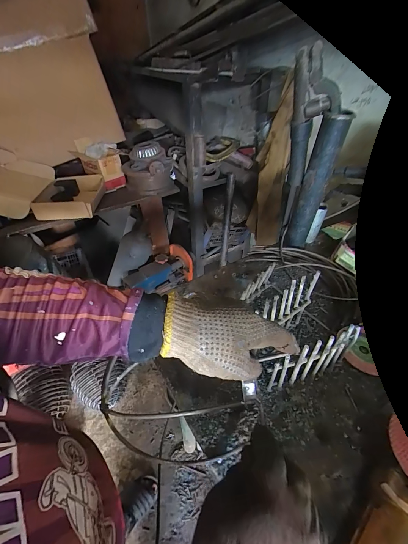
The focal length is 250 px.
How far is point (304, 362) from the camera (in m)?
0.359
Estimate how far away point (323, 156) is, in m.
0.513
